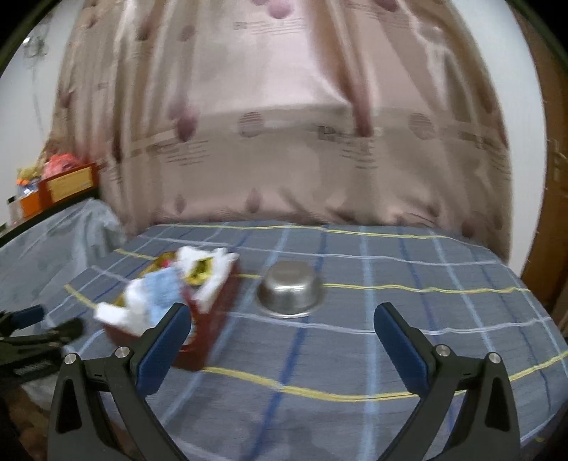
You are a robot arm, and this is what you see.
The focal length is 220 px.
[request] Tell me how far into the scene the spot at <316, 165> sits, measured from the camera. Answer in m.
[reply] I'd estimate 0.578 metres.
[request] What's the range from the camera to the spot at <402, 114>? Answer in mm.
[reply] It's 457 millimetres away.
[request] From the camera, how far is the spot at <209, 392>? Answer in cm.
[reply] About 19.5 centimetres.
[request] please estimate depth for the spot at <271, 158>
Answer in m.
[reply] About 0.596 metres.
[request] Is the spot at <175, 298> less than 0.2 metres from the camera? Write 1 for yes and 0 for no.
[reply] 0
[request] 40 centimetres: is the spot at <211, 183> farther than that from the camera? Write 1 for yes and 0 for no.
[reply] 1
